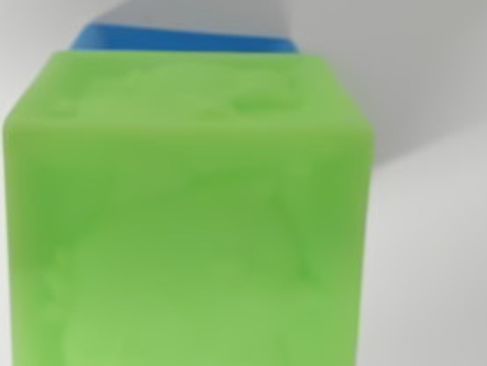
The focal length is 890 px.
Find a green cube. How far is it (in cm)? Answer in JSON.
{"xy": [187, 187], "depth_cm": 12.8}
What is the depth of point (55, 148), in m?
0.126
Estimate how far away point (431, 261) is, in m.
0.247
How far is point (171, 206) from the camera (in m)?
0.129
